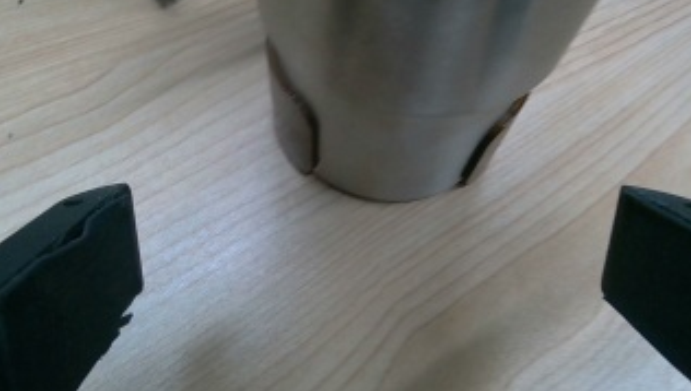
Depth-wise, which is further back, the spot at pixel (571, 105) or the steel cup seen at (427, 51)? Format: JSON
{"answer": "spot at pixel (571, 105)"}

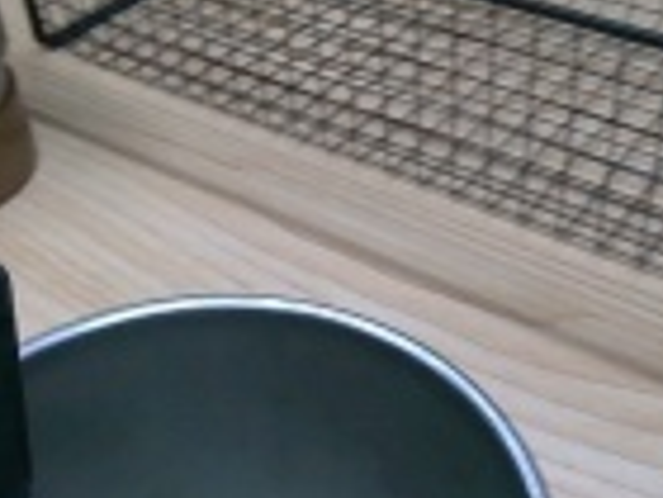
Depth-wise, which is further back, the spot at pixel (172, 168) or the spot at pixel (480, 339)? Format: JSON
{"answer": "spot at pixel (172, 168)"}

